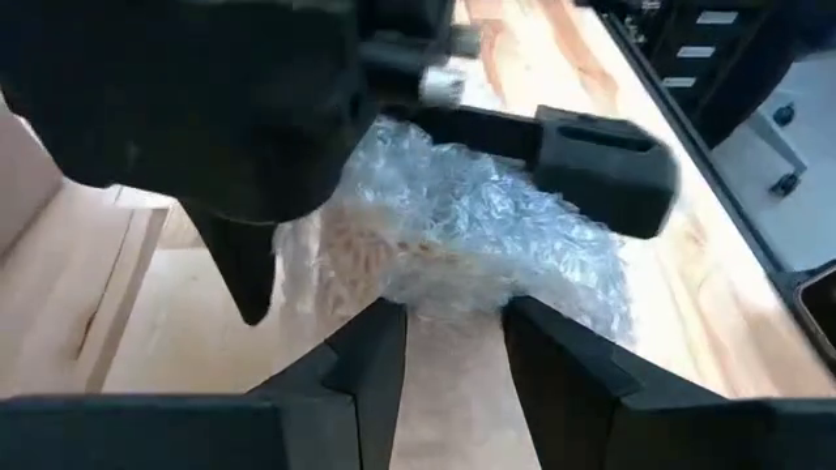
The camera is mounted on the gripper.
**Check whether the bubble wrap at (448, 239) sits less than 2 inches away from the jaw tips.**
yes

